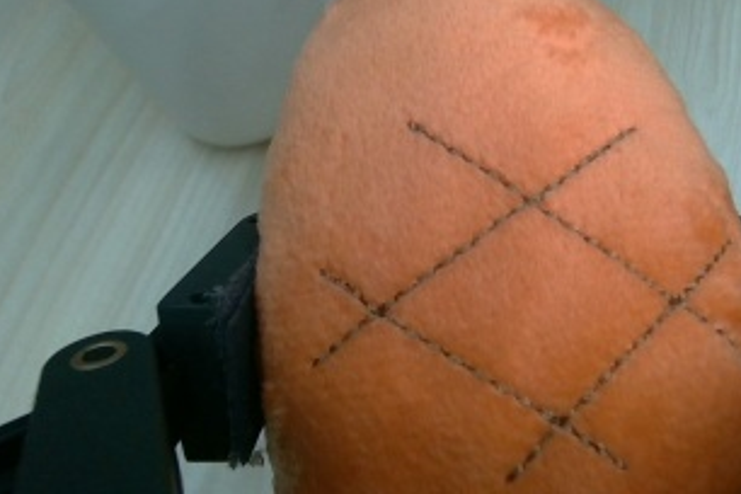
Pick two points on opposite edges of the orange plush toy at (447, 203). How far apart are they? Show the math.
True size ≈ 6.3 cm
Edges: (265, 203), (732, 203)
Size in pixels = 732 - 265 = 467 px
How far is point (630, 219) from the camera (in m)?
0.063
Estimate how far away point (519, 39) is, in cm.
6.7
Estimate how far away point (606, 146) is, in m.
0.065
